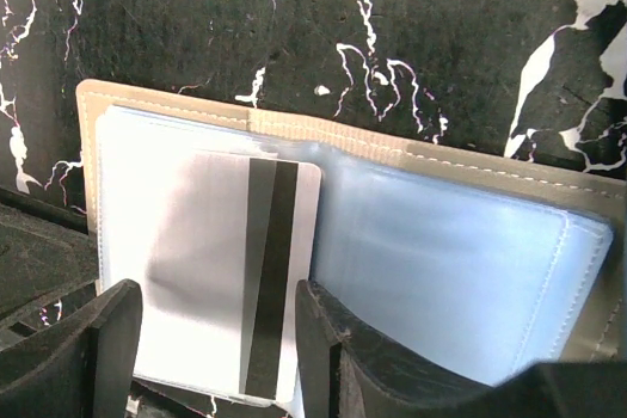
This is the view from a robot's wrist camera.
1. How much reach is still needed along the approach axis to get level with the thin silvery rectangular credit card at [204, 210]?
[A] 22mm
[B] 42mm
A
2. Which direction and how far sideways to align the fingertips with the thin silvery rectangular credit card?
3mm to the left
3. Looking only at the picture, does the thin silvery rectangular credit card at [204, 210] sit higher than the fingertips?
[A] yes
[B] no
A
